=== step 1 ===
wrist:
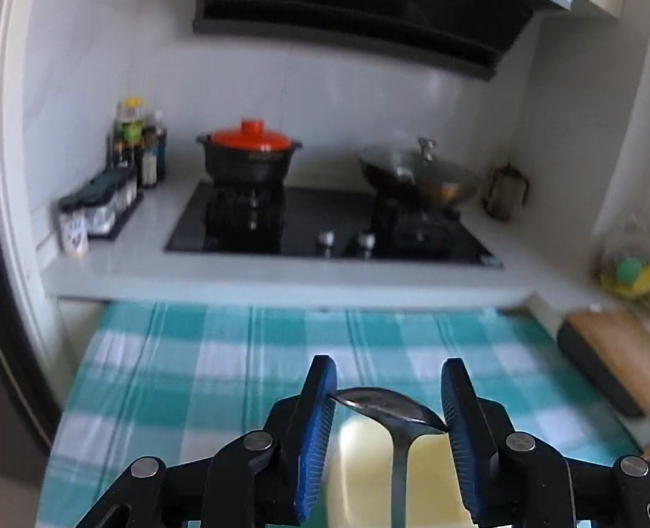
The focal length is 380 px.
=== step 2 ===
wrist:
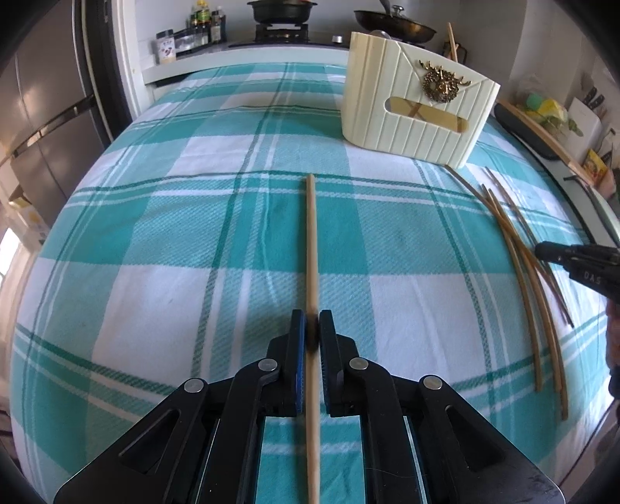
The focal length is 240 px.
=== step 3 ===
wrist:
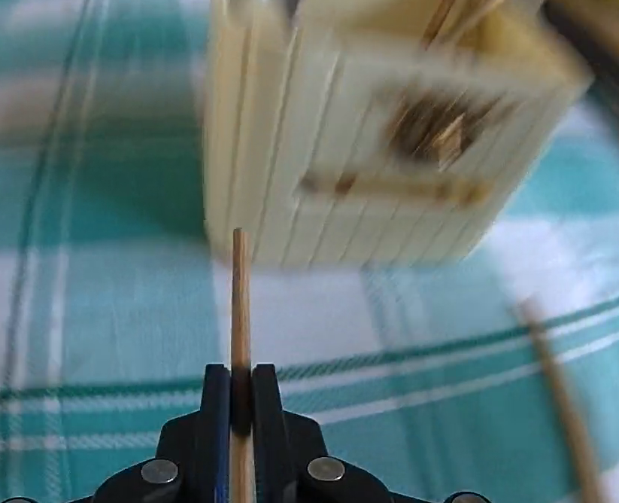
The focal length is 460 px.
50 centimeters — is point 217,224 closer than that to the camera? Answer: Yes
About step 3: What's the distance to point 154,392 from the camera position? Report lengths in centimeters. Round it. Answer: The depth of point 154,392 is 18 centimeters.
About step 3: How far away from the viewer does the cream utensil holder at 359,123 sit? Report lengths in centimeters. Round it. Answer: Seen from the camera, the cream utensil holder at 359,123 lies at a depth of 17 centimeters.
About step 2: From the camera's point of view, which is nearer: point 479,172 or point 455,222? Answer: Between point 479,172 and point 455,222, the one that comes first in depth is point 455,222.
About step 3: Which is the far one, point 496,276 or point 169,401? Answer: Of point 496,276 and point 169,401, the one farther from the camera is point 496,276.
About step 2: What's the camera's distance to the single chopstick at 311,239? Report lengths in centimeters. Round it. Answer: Along the camera's viewing axis, the single chopstick at 311,239 is 16 centimeters out.
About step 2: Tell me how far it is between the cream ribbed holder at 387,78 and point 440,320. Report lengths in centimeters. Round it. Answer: As the crow flies, the cream ribbed holder at 387,78 to point 440,320 is 21 centimeters.
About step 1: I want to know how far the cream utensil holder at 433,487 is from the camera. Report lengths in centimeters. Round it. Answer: Looking through the camera, the cream utensil holder at 433,487 is about 33 centimeters away.
